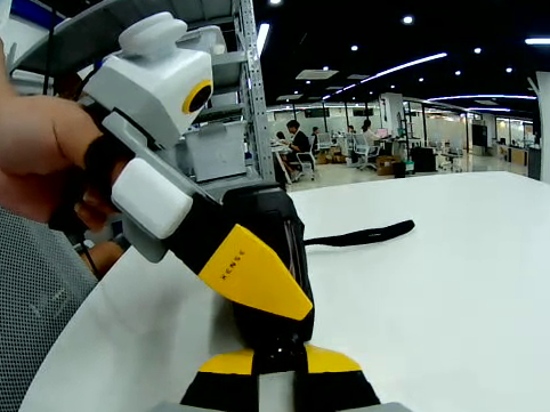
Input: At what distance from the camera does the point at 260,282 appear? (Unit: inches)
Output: 3.5
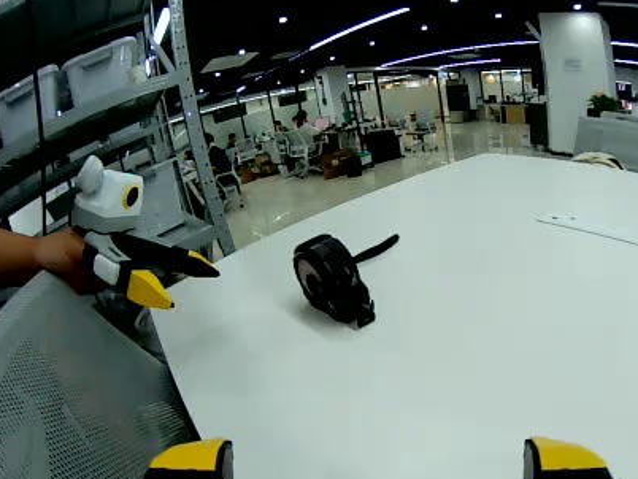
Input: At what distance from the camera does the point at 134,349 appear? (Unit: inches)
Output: 13.2
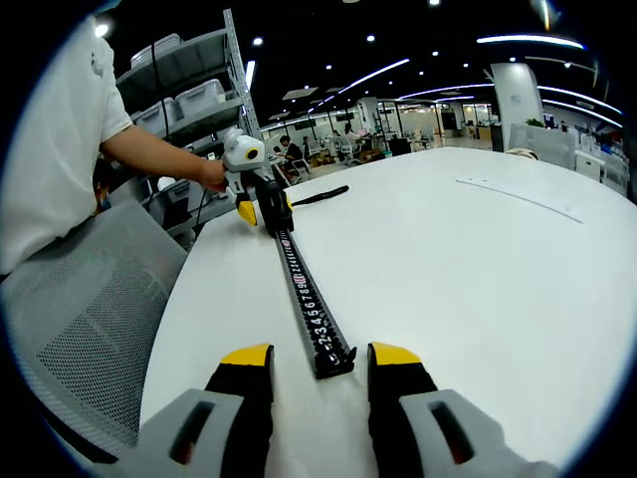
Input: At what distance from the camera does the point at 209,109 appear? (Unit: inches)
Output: 31.7
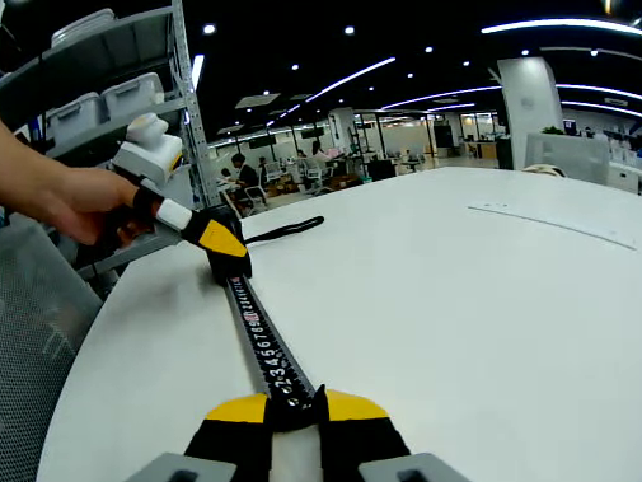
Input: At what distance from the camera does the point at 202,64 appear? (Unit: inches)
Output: 110.9
